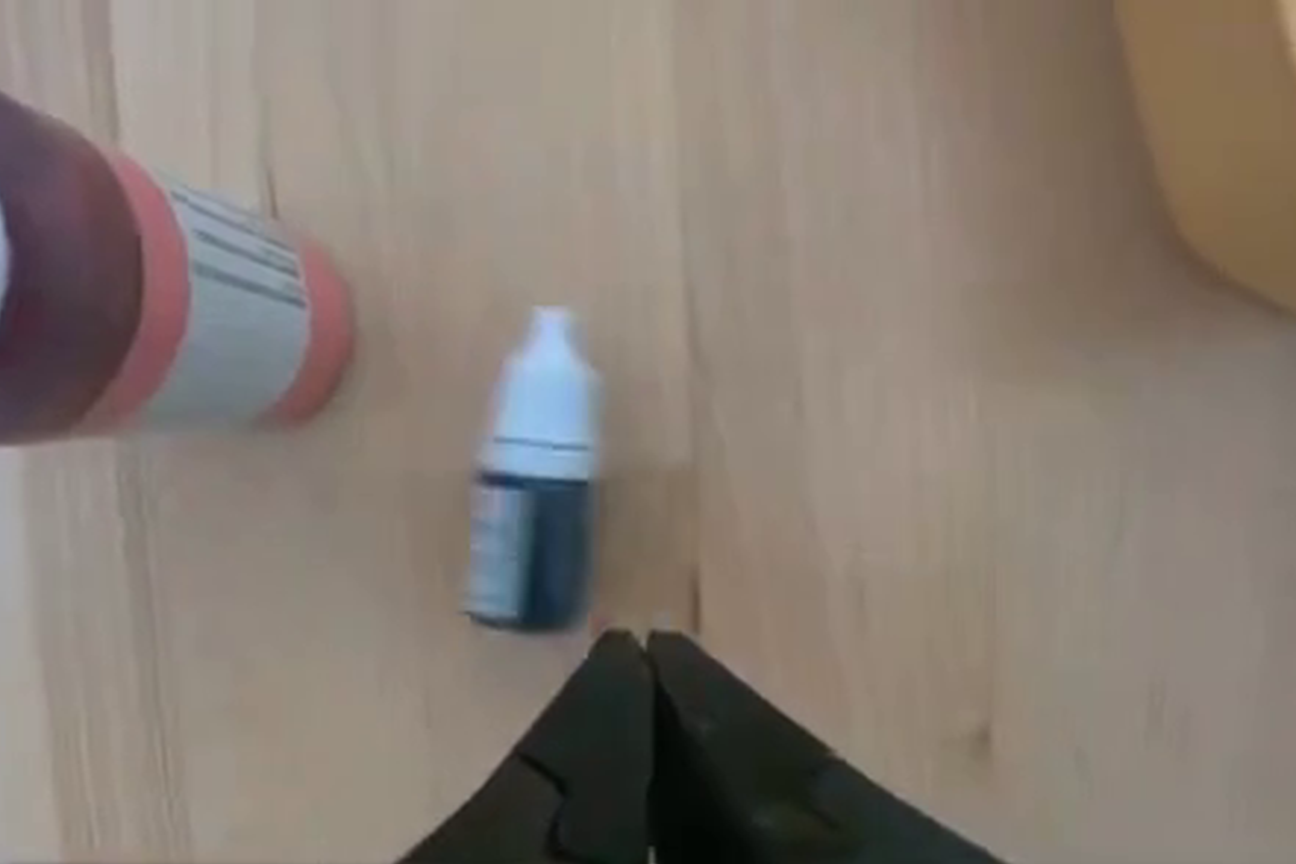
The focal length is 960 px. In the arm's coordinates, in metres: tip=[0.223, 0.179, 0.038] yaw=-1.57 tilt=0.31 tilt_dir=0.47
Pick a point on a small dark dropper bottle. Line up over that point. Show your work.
Small dark dropper bottle: pixel (530, 524)
Going straight down, the gripper lands at: (668, 611)
Error right in the picture ≈ -0.020 m
Error up in the picture ≈ 0.016 m
Picture right, in the arm's axes = (cos(yaw), sin(yaw)) = (cos(-1.57), sin(-1.57)) = (0.001, -1.000)
Picture up, in the arm's axes = (-sin(yaw), cos(yaw)) = (1.000, 0.001)
Move = error right * picture right + error up * picture up = -0.020 * (0.001, -1.000) + 0.016 * (1.000, 0.001) = (0.016, 0.020) m
New position = tip + move = (0.223, 0.179) + (0.016, 0.020) = (0.239, 0.199) m
Length of the move = sqrt(0.016^2 + 0.020^2) = 0.026 m
Lined up before moving (within 0.02 m)? 0.026 >= 0.02, so no
